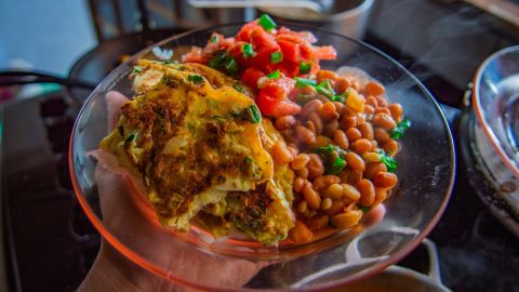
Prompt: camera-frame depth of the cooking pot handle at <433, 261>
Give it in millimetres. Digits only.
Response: 459

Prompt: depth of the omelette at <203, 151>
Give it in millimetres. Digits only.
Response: 395

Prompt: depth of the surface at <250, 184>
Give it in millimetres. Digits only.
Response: 395

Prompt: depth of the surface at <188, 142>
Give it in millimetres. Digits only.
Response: 396

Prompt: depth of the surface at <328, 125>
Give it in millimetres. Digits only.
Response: 461

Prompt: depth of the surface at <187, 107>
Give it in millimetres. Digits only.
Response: 402

